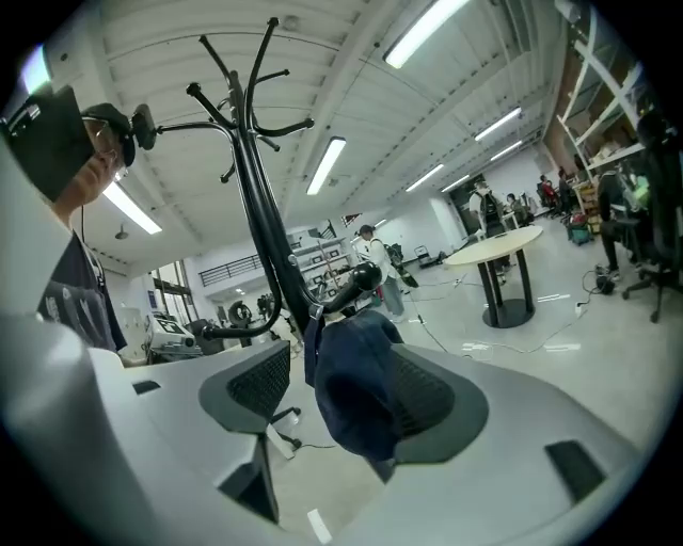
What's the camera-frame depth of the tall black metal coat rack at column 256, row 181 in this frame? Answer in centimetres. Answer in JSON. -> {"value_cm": 20}
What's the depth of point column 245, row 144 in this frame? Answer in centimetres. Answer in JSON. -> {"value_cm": 20}
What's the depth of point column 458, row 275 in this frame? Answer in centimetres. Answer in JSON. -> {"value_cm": 303}
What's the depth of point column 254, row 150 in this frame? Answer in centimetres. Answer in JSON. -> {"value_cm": 20}
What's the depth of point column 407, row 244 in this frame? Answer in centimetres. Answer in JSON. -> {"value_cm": 560}
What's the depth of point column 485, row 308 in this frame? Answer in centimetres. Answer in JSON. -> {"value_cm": 147}
